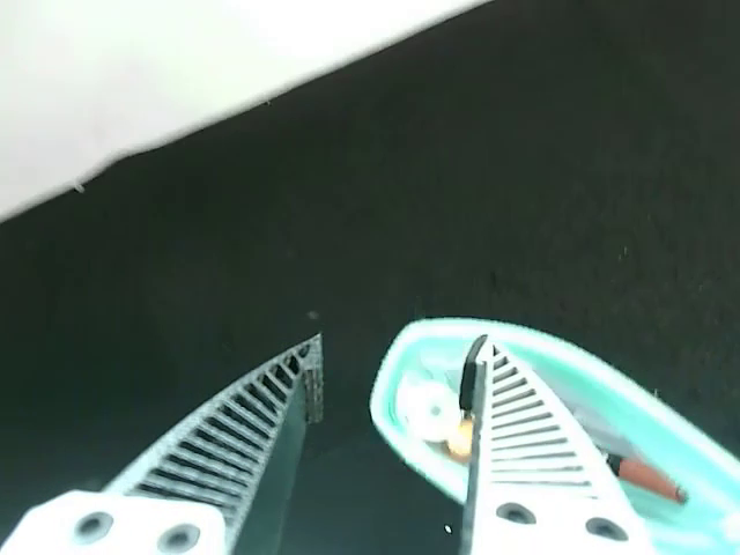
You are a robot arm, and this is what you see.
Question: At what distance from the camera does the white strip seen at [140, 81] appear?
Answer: 42.8 centimeters

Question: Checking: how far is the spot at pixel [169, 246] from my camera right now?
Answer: 39.9 centimeters

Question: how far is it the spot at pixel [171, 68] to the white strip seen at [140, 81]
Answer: 2.7 centimeters

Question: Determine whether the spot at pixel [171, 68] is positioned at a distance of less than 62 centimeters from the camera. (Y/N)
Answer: Y

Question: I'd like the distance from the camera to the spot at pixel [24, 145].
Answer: 44.1 centimeters

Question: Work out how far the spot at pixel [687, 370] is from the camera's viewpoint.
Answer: 33.1 centimeters

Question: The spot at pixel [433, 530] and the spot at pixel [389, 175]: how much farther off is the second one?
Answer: 6.7 centimeters

